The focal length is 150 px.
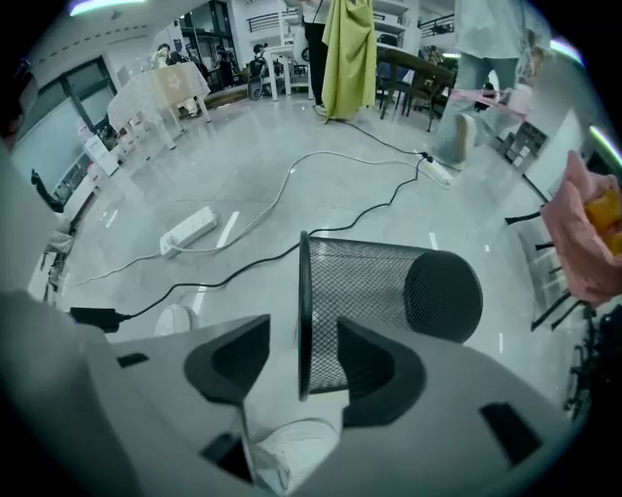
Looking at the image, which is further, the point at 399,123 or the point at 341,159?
the point at 399,123

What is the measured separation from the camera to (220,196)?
0.52 meters

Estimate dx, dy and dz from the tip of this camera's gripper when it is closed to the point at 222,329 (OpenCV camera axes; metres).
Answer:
(-0.035, -0.011, -0.043)

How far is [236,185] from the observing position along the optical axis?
0.54 meters

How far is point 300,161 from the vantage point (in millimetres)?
592

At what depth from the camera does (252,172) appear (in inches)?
22.66

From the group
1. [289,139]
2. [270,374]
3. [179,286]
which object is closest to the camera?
[270,374]

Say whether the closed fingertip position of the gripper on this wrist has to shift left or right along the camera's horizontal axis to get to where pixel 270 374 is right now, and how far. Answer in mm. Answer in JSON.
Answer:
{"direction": "left", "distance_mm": 63}

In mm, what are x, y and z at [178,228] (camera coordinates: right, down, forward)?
(-433, -67, 416)

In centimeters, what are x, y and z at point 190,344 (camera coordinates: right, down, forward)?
(-4.8, 4.0, 4.6)

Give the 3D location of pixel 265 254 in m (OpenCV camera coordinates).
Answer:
(-0.101, 0.019, 0.386)

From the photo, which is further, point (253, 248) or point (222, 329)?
point (253, 248)

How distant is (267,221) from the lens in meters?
0.44

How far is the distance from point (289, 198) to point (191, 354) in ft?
1.60

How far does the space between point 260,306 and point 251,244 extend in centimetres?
17.6

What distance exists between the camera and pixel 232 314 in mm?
316

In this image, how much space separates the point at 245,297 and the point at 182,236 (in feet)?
1.01

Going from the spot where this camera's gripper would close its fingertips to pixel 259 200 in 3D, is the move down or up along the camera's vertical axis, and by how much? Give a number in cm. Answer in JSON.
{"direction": "up", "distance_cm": 21.8}

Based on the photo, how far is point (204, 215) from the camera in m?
0.43

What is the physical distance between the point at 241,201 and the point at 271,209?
12.9 centimetres

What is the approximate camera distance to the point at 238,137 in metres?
0.82

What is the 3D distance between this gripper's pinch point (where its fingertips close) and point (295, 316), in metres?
0.23

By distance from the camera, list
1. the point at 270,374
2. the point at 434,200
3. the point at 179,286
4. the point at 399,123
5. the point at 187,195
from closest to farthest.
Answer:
the point at 270,374, the point at 179,286, the point at 434,200, the point at 187,195, the point at 399,123

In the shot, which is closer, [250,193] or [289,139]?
[250,193]

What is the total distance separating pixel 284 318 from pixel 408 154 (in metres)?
0.98

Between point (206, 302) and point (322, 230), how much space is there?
371mm

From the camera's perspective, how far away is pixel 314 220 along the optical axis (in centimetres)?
43.1
